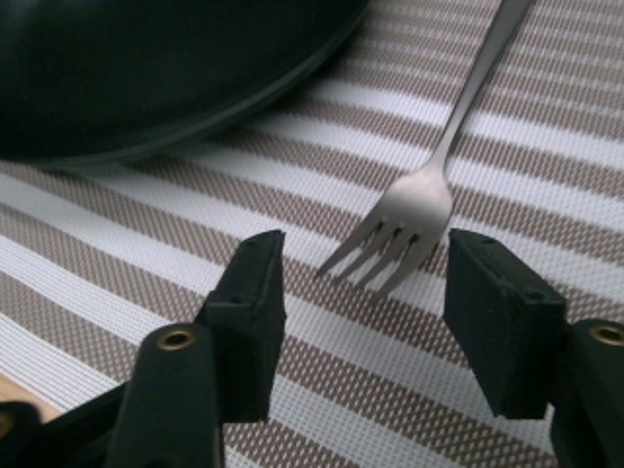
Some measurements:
the placemat seen at (552, 195) distance to camera ... 131mm
plate pixel ... (114, 78)
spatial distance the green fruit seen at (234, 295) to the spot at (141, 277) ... can't see any green fruit
